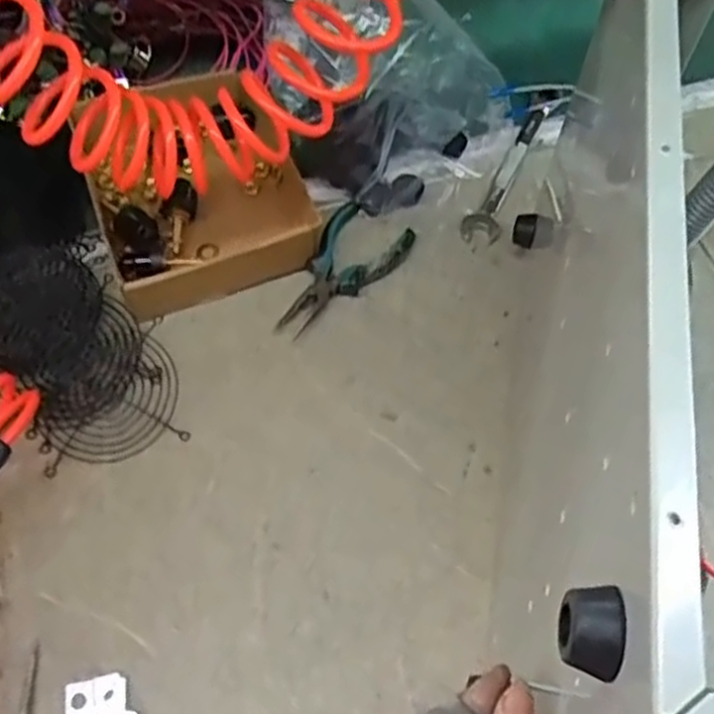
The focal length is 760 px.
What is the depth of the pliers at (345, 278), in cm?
66.6
